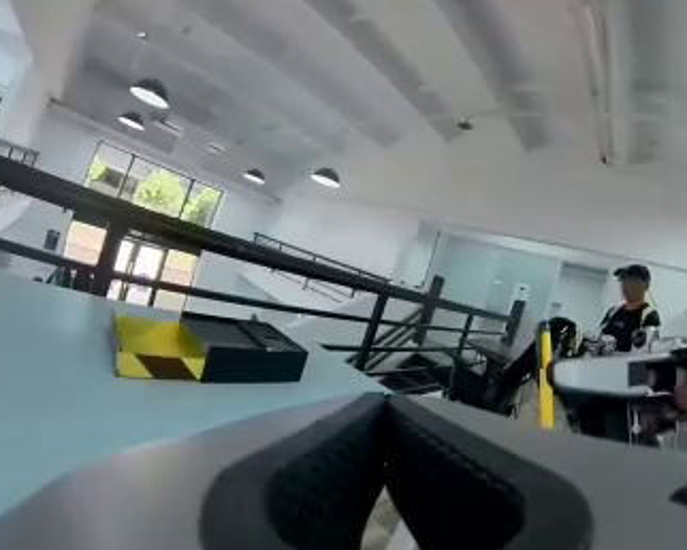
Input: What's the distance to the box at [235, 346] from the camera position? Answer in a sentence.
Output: The distance between the lens and the box at [235, 346] is 2.1 feet.
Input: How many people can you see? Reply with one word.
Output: One
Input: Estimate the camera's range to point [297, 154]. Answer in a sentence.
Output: Point [297, 154] lies at roughly 18.5 feet from the camera.
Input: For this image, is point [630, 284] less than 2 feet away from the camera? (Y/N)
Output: N
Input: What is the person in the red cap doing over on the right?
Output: The person on the right is wearing a black cap, not a red one, and seems to be standing by some equipment.
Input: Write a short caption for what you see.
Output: Open yellow and black box on a table
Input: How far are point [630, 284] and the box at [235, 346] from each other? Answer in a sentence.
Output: Going straight from point [630, 284] to the box at [235, 346] covers 7.7 feet.
